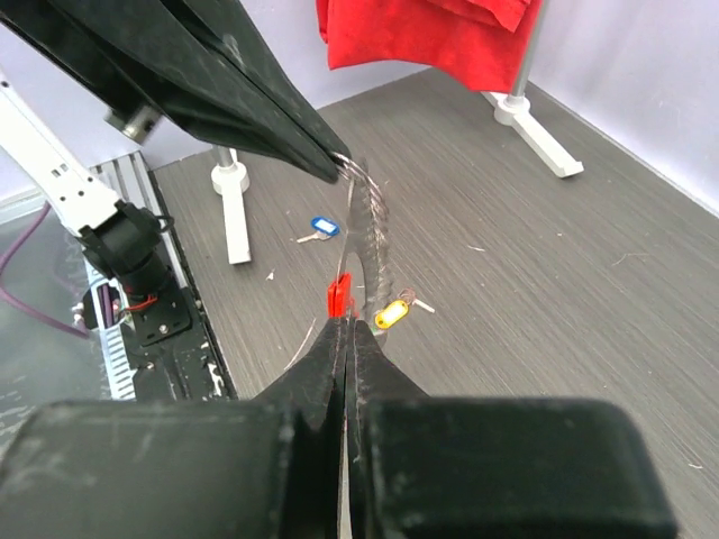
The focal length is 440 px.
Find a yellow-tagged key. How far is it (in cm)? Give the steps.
Position in the image: (396, 311)
Edges: (378, 325), (406, 302)
Size in pixels = √((406 - 378)² + (325 - 302)²) = 36 px
True size ≈ 4.8 cm
Distance from the camera = focal length × true size / size in pixels = 440 × 4.8 / 36 = 58.7 cm
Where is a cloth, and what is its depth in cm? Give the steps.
Position in the image: (473, 45)
Edges: (328, 46), (526, 46)
Size in pixels = 526 - 328 = 198 px
True size ≈ 27.7 cm
Distance from the camera = focal length × true size / size in pixels = 440 × 27.7 / 198 = 61.6 cm
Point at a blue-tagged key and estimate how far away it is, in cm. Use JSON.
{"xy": [328, 229], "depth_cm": 65.6}
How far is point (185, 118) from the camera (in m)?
0.19
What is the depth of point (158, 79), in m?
0.17
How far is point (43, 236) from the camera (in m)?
0.70
